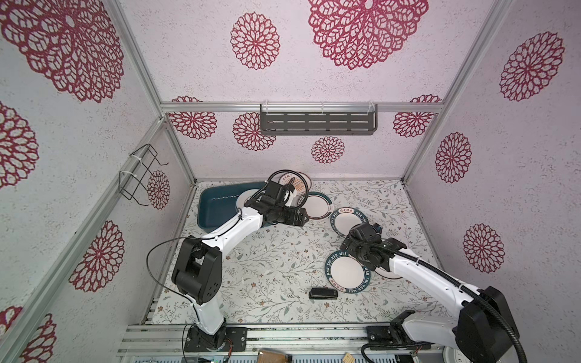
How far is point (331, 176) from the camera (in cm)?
129.0
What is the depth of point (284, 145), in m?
1.13
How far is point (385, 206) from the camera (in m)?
1.14
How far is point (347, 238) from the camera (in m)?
0.80
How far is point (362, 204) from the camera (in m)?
1.15
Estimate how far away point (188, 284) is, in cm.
48.1
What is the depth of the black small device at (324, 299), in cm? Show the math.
Edge pixels: (311, 299), (336, 299)
Actual size ≈ 9.4 cm
Apparent size = 336 - 311 = 25 px
Focal length ≈ 230 px
Distance = focal length * actual size / apparent size = 230 * 9.4 / 25 = 86.5 cm
